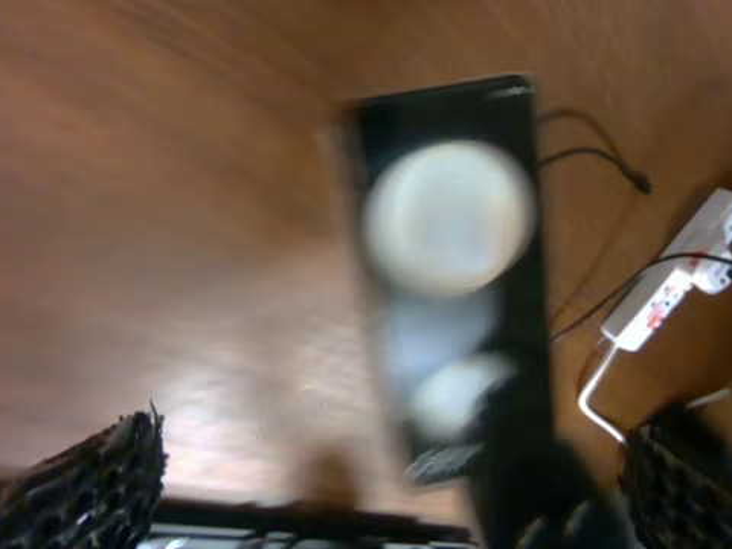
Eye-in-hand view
Quick one: pixel column 612, row 199 nearer the lens than pixel column 263, row 212? (Y/N) Answer: N
Estimate the distance between the camera and pixel column 667, row 327. (Unit: cm) Answer: ~61.0 centimeters
Verify: pixel column 575, row 37 has smaller depth from the camera than pixel column 586, row 165. (Y/N) Answer: Y
How much depth separates pixel column 203, row 26 from pixel column 11, row 459 (cm)? Answer: ~8.1 centimeters
Pixel column 263, row 212 is how far from pixel column 575, row 37 (cm)? Answer: ~26.5 centimeters
What is the Euclidean distance between pixel column 667, row 327 and pixel column 586, row 165 (cm)? Answer: ~31.6 centimeters
